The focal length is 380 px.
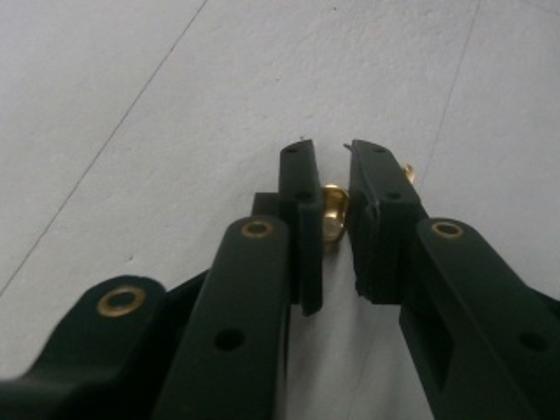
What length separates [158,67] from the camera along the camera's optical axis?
0.125 meters

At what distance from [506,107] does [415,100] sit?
31 millimetres

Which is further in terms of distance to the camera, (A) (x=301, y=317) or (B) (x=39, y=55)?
(B) (x=39, y=55)

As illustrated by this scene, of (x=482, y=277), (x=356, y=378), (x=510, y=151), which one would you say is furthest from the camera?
(x=510, y=151)

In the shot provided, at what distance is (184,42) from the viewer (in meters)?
0.129

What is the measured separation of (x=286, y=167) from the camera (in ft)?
0.296

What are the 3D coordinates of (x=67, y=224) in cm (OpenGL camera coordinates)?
(-5.8, -0.4, -10.7)

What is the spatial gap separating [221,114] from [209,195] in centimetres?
2.7

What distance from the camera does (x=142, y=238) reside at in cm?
10.5

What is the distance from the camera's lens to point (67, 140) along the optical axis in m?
0.116

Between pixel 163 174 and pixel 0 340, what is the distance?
0.057m

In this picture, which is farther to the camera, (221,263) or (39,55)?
(39,55)

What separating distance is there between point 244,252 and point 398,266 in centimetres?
3.5

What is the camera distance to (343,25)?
13.2cm

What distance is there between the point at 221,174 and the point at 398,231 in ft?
0.183

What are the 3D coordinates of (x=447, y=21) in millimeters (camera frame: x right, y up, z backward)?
(61, 69, -134)

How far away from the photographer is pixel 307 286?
0.269 feet

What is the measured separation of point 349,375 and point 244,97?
3.41 inches

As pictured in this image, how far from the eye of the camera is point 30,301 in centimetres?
10.0

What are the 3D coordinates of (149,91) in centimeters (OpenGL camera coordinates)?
(-4.1, 3.7, -12.2)

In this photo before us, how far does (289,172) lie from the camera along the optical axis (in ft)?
0.289

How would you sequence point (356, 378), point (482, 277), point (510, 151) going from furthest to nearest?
1. point (510, 151)
2. point (356, 378)
3. point (482, 277)

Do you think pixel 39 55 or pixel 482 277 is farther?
pixel 39 55
